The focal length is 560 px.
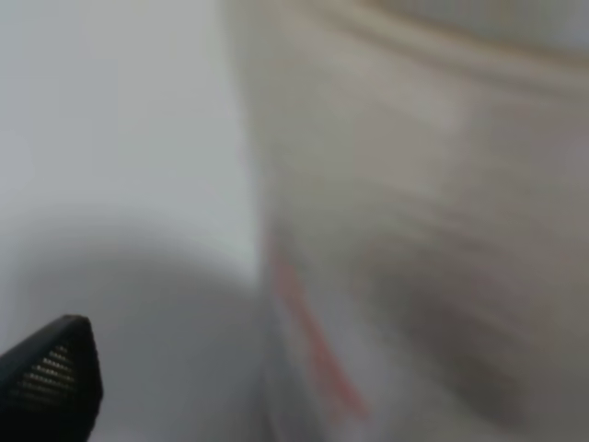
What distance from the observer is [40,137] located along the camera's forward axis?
0.596 feet

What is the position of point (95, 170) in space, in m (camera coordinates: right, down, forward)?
(-0.061, -0.014, 0.172)

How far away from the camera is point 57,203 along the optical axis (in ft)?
0.534

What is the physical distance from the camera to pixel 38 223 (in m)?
0.158

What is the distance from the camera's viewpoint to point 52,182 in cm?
16.7

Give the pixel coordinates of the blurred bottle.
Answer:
(423, 231)

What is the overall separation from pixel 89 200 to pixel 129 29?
95 mm

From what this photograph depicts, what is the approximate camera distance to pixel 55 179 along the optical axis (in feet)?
0.552

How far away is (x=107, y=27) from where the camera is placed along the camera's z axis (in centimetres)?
22.9

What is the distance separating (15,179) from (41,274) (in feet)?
0.121

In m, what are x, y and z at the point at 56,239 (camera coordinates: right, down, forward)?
(-0.065, 0.006, 0.155)

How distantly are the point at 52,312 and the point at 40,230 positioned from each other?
27mm

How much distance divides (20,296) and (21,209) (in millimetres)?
29

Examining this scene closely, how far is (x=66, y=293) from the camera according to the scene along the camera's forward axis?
0.478 feet

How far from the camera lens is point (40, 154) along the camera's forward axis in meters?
0.176
